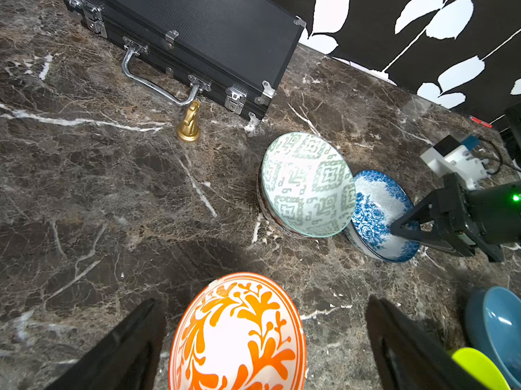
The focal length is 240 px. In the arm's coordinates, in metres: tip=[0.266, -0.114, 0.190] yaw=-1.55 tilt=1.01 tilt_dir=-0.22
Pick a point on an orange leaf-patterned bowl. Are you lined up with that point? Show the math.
Orange leaf-patterned bowl: pixel (240, 341)
Spot straight below the gripper: (207, 312)
Error right in the picture: about 0.036 m
Error up in the picture: about -0.025 m
Picture right, in the arm's axes = (cos(yaw), sin(yaw)) = (cos(-1.55), sin(-1.55)) = (0.021, -1.000)
Picture up, in the arm's axes = (-sin(yaw), cos(yaw)) = (1.000, 0.021)
Move = error right * picture right + error up * picture up = 0.036 * (0.021, -1.000) + (-0.025) * (1.000, 0.021) = (-0.024, -0.037) m
Target = tip + move = (0.266, -0.114) + (-0.024, -0.037) = (0.242, -0.151) m
Distance to move = sqrt((-0.024)^2 + (-0.037)^2) = 0.044 m
Lined up (within 0.02 m)? 0.044 >= 0.02, so no
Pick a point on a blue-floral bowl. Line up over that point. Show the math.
Blue-floral bowl: pixel (384, 203)
Spot straight below the gripper: (207, 312)
Error right in the picture: about 0.238 m
Error up in the picture: about 0.130 m
Picture right, in the arm's axes = (cos(yaw), sin(yaw)) = (cos(-1.55), sin(-1.55)) = (0.021, -1.000)
Picture up, in the arm's axes = (-sin(yaw), cos(yaw)) = (1.000, 0.021)
Move = error right * picture right + error up * picture up = 0.238 * (0.021, -1.000) + 0.130 * (1.000, 0.021) = (0.135, -0.235) m
Target = tip + move = (0.266, -0.114) + (0.135, -0.235) = (0.401, -0.349) m
Distance to move = sqrt(0.135^2 + (-0.235)^2) = 0.271 m
Lined up already (within 0.02 m)? 0.271 >= 0.02, so no
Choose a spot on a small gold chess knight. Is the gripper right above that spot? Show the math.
Small gold chess knight: pixel (188, 129)
Spot straight below the gripper: (207, 312)
Error right in the picture: about -0.045 m
Error up in the picture: about 0.188 m
Picture right, in the arm's axes = (cos(yaw), sin(yaw)) = (cos(-1.55), sin(-1.55)) = (0.021, -1.000)
Picture up, in the arm's axes = (-sin(yaw), cos(yaw)) = (1.000, 0.021)
Move = error right * picture right + error up * picture up = -0.045 * (0.021, -1.000) + 0.188 * (1.000, 0.021) = (0.187, 0.049) m
Target = tip + move = (0.266, -0.114) + (0.187, 0.049) = (0.453, -0.065) m
Distance to move = sqrt(0.187^2 + 0.049^2) = 0.193 m
Lined up (within 0.02 m)? 0.193 >= 0.02, so no
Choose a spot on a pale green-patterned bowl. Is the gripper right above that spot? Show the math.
Pale green-patterned bowl: pixel (307, 176)
Spot straight below the gripper: (207, 312)
Error right in the picture: about 0.112 m
Error up in the picture: about 0.149 m
Picture right, in the arm's axes = (cos(yaw), sin(yaw)) = (cos(-1.55), sin(-1.55)) = (0.021, -1.000)
Picture up, in the arm's axes = (-sin(yaw), cos(yaw)) = (1.000, 0.021)
Move = error right * picture right + error up * picture up = 0.112 * (0.021, -1.000) + 0.149 * (1.000, 0.021) = (0.151, -0.109) m
Target = tip + move = (0.266, -0.114) + (0.151, -0.109) = (0.417, -0.223) m
Distance to move = sqrt(0.151^2 + (-0.109)^2) = 0.186 m
Lined up (within 0.02 m)? 0.186 >= 0.02, so no
